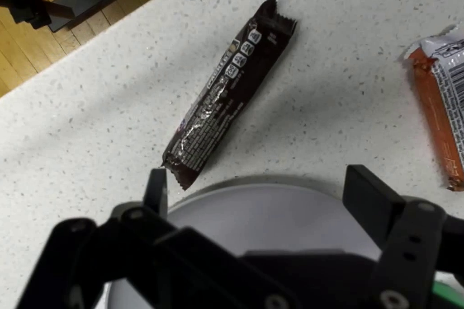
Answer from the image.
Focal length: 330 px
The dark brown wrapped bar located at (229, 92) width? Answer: 3.1 centimetres
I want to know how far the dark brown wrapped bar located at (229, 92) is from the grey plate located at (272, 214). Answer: 11.3 centimetres
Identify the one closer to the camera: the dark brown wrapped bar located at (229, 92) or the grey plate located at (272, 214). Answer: The dark brown wrapped bar
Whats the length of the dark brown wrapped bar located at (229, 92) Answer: 13.2 centimetres
